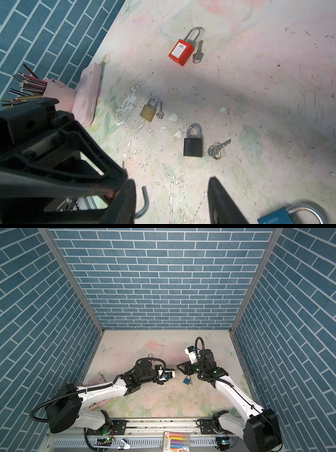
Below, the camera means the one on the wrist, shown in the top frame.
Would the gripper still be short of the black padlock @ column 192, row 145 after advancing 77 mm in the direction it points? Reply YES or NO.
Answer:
YES
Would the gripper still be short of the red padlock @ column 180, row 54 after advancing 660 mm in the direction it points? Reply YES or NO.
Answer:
NO
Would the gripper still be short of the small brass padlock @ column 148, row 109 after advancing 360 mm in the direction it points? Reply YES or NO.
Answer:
NO
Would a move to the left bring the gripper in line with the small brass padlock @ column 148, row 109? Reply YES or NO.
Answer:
YES
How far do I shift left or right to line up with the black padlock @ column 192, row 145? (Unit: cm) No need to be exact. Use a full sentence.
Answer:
I need to move sideways to line up with the black padlock @ column 192, row 145, and the move is 4 cm to the right.
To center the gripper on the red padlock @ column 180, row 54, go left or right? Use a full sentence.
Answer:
Compared with the jaws, the red padlock @ column 180, row 54 is off to the right.
